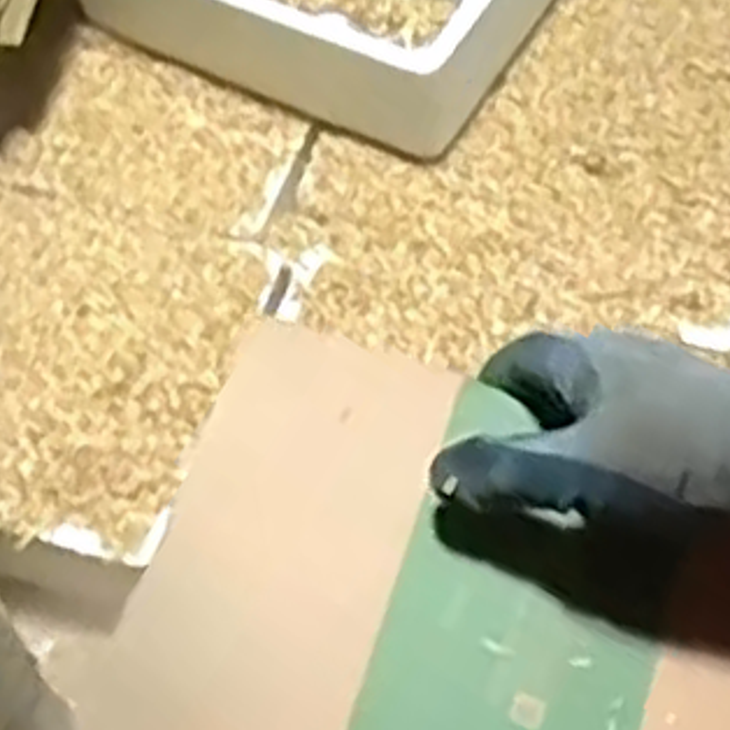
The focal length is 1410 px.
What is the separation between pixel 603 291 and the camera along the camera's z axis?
0.703 metres

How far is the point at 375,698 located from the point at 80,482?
0.215 metres

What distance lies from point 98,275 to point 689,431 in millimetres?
365

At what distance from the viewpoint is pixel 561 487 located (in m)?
0.479

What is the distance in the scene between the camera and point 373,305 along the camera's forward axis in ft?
2.313

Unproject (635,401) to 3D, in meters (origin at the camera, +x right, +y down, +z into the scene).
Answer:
(0.091, 0.012, 0.478)

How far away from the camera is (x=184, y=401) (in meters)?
0.683

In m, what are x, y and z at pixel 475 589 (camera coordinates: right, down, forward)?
(0.040, 0.082, 0.524)

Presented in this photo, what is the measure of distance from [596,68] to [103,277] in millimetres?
297

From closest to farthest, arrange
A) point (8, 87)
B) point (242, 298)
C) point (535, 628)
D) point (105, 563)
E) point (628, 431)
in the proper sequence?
1. point (628, 431)
2. point (535, 628)
3. point (105, 563)
4. point (242, 298)
5. point (8, 87)

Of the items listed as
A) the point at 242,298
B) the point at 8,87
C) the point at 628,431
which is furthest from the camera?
the point at 8,87

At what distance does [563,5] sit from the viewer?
82.5 centimetres

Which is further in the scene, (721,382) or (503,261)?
(503,261)

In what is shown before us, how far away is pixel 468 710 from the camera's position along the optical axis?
50.9 centimetres

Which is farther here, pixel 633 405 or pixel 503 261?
pixel 503 261

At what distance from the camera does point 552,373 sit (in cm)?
52.0

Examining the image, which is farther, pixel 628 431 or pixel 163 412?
pixel 163 412

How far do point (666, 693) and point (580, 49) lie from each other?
41.4 centimetres

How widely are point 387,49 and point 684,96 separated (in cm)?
17.7

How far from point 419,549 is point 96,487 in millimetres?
199

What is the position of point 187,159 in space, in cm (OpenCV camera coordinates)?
(-9.7, -11.3, 77.0)

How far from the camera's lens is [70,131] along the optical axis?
790mm

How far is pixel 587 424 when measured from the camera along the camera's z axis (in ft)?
1.569
